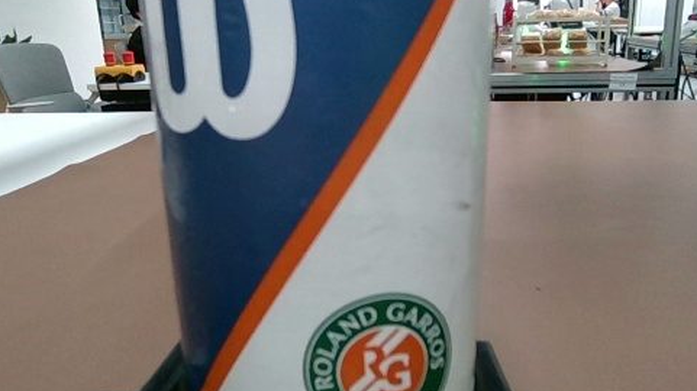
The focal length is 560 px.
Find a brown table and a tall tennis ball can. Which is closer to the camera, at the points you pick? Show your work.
Brown table: pixel (671, 252), depth ~ 41.8 cm
Tall tennis ball can: pixel (325, 151), depth ~ 9.4 cm
Comparison: 9.4 < 41.8
Closer to the camera: tall tennis ball can
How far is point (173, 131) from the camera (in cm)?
10.3
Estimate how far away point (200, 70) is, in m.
0.095
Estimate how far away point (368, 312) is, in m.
0.101
